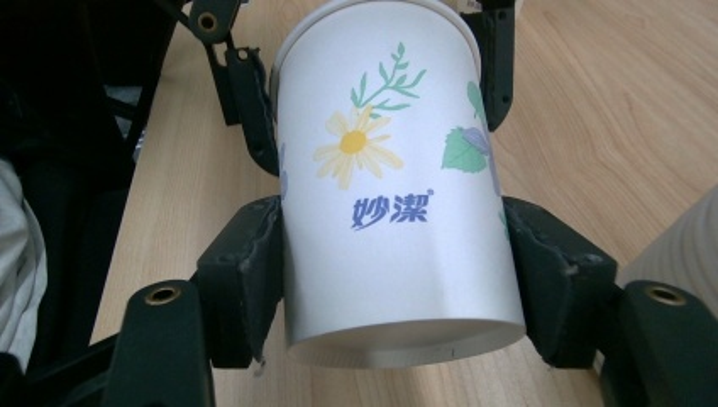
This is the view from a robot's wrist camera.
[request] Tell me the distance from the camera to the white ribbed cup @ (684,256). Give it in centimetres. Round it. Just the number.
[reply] 11
